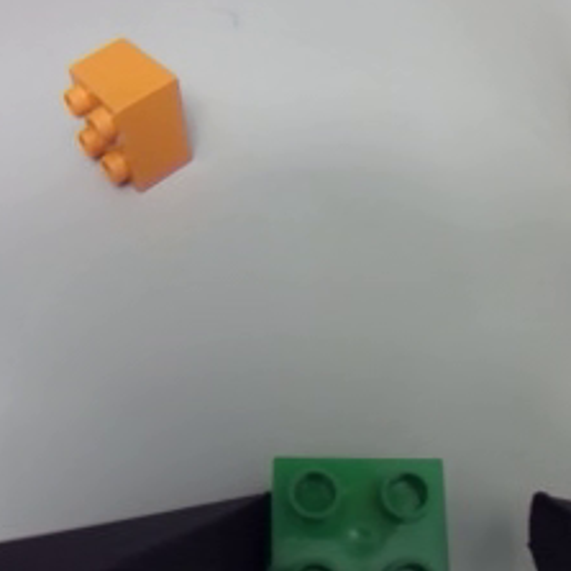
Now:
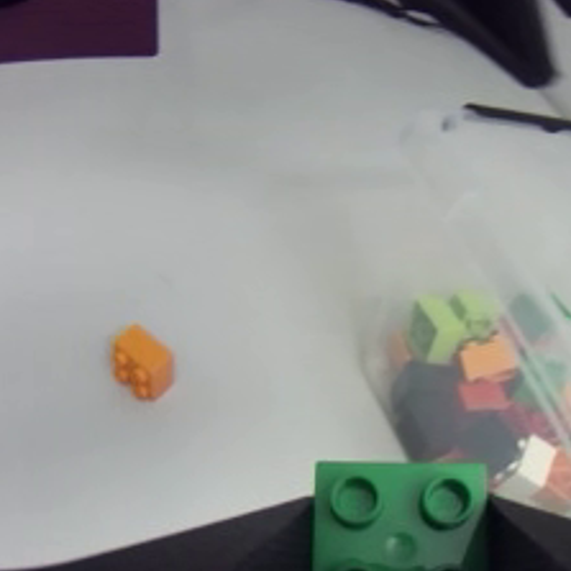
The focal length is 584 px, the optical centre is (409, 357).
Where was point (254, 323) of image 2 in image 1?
[379, 73]
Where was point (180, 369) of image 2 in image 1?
[207, 135]
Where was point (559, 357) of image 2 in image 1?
moved
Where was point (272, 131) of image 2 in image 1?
out of view
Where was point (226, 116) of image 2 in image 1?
out of view
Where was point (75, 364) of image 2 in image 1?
[29, 136]
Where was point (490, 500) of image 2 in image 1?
on the gripper
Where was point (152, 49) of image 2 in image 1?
out of view
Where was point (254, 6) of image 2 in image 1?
out of view
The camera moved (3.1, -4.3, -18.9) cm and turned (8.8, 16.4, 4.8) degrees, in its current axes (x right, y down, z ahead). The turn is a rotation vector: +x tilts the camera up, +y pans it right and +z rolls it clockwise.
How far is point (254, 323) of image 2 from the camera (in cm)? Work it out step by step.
Same point in image 1: (379, 73)
Lens distortion: too large to triangulate
Depth by eye ≈ 37.3 cm
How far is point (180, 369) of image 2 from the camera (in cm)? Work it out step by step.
Same point in image 1: (207, 135)
Lens distortion: too large to triangulate
Depth by eye ≈ 33.3 cm
